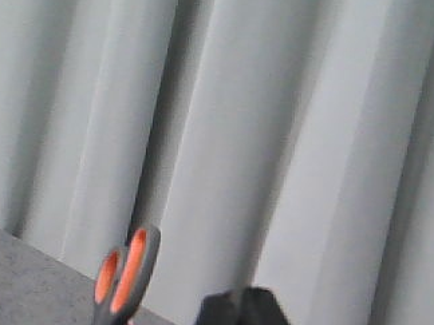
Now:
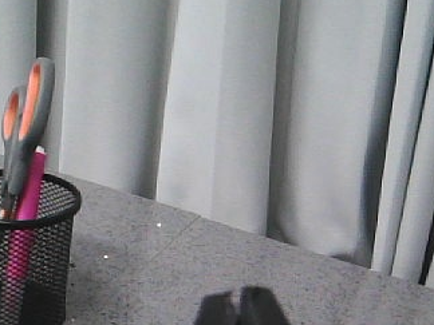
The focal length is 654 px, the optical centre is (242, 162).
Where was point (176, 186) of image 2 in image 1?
out of view
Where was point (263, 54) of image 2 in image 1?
[373, 224]
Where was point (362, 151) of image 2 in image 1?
out of view
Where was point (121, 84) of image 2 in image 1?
[218, 227]
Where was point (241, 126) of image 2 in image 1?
[339, 295]
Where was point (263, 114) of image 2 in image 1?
[364, 286]
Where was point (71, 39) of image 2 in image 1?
[176, 175]
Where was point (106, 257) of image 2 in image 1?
out of view
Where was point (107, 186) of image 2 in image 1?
out of view
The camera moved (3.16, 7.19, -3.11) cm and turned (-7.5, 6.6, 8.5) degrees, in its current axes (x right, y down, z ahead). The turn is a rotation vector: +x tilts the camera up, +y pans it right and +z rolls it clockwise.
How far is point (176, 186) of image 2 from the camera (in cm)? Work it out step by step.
In image 1: out of view, so can't triangulate
Depth by eye ≈ 71.9 cm
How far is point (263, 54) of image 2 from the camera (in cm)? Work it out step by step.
In image 1: (373, 224)
Lens distortion: small
Corrected for the turn = (373, 224) rotated by (7.5, -6.6, -8.5) degrees = (297, 124)
Disparity in y = 124 − 54 = 70 px
Pixels from centre = 124 − 162 = -38 px
Depth = (focal length × move down − pixels from centre × move ahead) / disparity = (654 × 7.19 − (-38) × (-3.11)) / 70 = (4702.26 − 118.18) / 70 = 4584.08 / 70 = 65.5 cm
